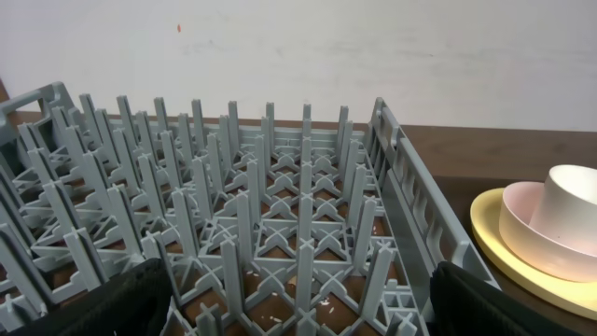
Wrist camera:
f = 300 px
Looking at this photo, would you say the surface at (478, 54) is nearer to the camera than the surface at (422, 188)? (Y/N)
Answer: N.
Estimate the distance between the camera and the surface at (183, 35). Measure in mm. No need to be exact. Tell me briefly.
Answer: About 534 millimetres.
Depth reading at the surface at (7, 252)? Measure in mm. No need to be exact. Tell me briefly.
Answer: Approximately 205 millimetres.
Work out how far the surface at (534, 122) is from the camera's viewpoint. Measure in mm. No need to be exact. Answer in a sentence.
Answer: I'd estimate 628 millimetres.
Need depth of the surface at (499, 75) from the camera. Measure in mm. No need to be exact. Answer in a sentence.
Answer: The depth is 576 millimetres.
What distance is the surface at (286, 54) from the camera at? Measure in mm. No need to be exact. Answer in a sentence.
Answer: I'd say 553 millimetres.
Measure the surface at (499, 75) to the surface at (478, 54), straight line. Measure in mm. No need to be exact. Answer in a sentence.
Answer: The distance is about 65 millimetres.
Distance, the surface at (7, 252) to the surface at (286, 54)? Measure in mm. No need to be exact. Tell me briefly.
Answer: 470 millimetres or so.
